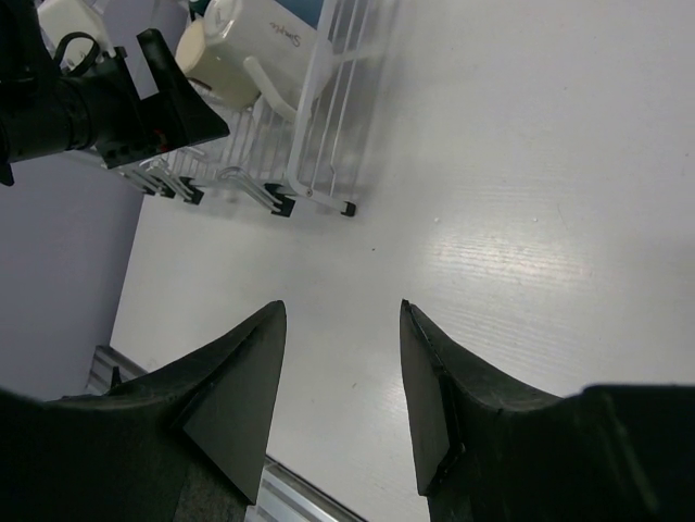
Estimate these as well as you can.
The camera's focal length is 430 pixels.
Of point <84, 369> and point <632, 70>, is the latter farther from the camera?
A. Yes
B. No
B
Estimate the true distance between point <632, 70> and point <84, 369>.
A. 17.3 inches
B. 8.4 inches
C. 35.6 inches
C
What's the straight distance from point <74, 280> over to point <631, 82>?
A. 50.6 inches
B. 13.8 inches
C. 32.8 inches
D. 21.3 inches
C
